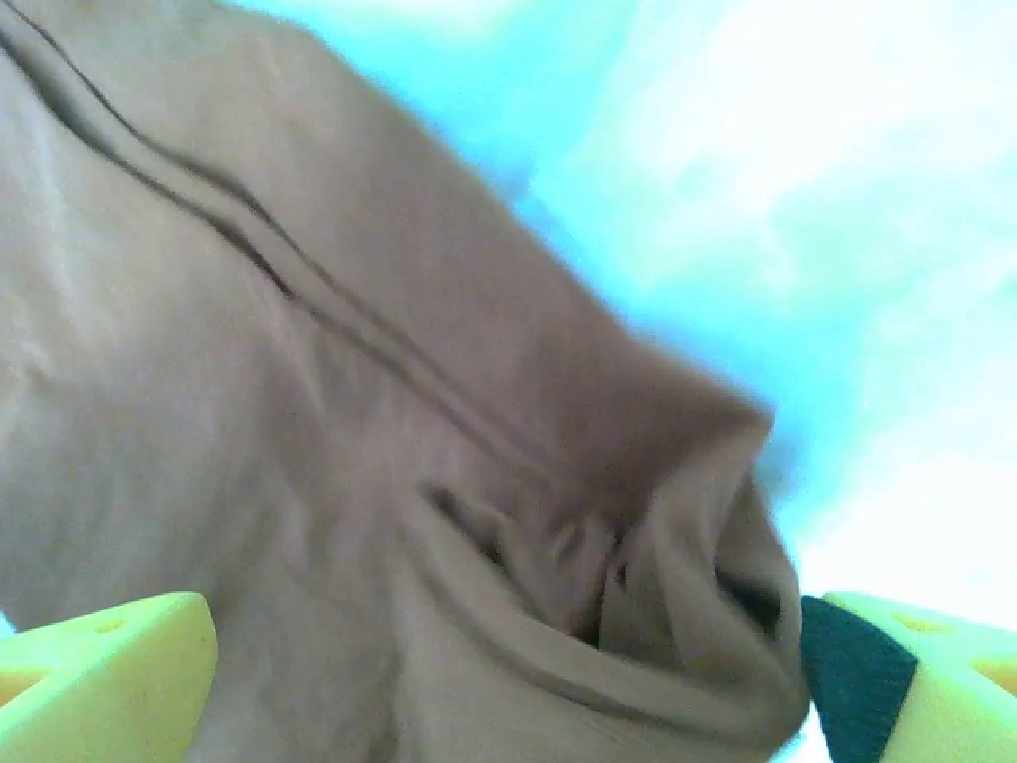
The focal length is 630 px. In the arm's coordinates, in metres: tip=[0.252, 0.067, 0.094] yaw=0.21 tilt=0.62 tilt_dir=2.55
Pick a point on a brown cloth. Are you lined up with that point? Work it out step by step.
Brown cloth: pixel (309, 393)
Going straight down, the gripper lands at: (642, 518)
Offset right in the picture ≈ -0.116 m
Offset up in the picture ≈ 0.032 m
Picture right, in the arm's axes = (cos(yaw), sin(yaw)) = (cos(0.21), sin(0.21)) = (0.978, 0.208)
Picture up, in the arm's axes = (-sin(yaw), cos(yaw)) = (-0.208, 0.978)
Move = offset right * picture right + offset up * picture up = -0.116 * (0.978, 0.208) + 0.032 * (-0.208, 0.978) = (-0.120, 0.007) m
Goal = tip + move = (0.252, 0.067) + (-0.120, 0.007) = (0.132, 0.074) m
Distance to move = sqrt((-0.120)^2 + 0.007^2) = 0.120 m
Lined up (within 0.02 m)? 0.120 >= 0.02, so no
